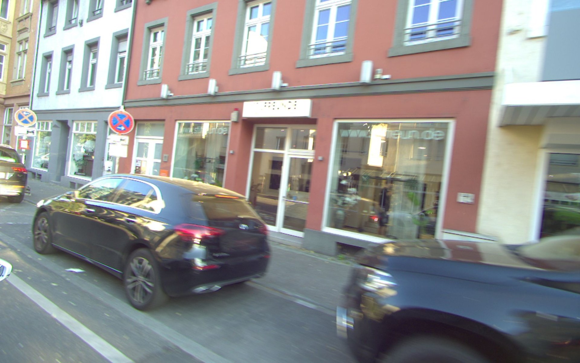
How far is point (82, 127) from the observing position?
13.5 meters

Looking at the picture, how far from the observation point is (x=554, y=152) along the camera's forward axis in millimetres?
4774

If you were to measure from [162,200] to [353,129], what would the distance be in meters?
5.18

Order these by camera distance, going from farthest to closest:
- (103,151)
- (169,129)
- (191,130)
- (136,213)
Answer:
1. (103,151)
2. (191,130)
3. (169,129)
4. (136,213)

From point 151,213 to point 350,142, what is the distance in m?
6.65

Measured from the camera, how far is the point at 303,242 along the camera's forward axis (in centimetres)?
737

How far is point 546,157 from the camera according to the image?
482 centimetres

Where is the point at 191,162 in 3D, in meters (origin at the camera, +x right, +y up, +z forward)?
(-3.63, 0.93, 10.85)

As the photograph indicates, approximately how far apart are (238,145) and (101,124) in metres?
7.73

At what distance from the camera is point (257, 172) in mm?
13862

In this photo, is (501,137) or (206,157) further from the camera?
(206,157)

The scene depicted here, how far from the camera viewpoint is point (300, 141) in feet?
34.8

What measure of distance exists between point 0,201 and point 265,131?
858 centimetres

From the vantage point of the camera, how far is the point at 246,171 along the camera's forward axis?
342 inches

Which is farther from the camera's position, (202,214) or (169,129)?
(169,129)

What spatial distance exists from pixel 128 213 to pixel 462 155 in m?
5.51

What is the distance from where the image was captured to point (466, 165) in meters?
5.44

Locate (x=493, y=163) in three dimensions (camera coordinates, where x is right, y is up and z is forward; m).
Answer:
(3.55, 0.44, 5.25)

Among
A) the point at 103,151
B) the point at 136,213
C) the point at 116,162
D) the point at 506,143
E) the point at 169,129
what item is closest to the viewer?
the point at 136,213

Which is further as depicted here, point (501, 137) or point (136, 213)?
point (501, 137)

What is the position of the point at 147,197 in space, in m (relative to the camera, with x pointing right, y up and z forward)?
(-1.84, -0.09, 3.81)

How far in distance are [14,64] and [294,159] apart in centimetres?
2090

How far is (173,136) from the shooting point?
32.5 ft
